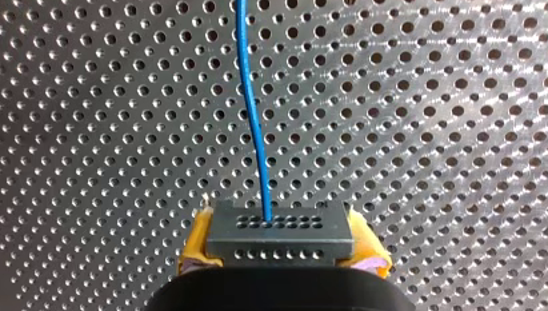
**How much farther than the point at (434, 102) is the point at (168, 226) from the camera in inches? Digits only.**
2.5

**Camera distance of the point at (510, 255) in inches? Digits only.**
13.0

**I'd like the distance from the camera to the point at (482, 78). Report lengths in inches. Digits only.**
11.4

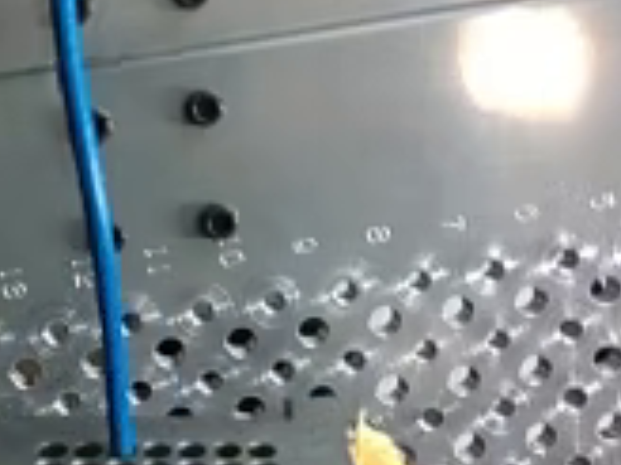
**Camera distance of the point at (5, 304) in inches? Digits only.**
11.8

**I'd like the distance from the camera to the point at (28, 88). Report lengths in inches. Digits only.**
11.5

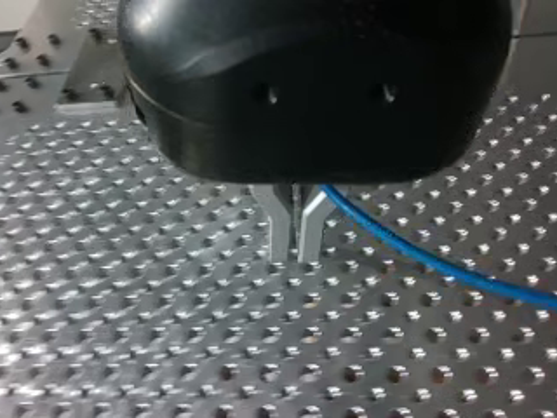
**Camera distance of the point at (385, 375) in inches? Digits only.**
9.9

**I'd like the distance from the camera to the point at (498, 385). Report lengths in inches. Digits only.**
9.6

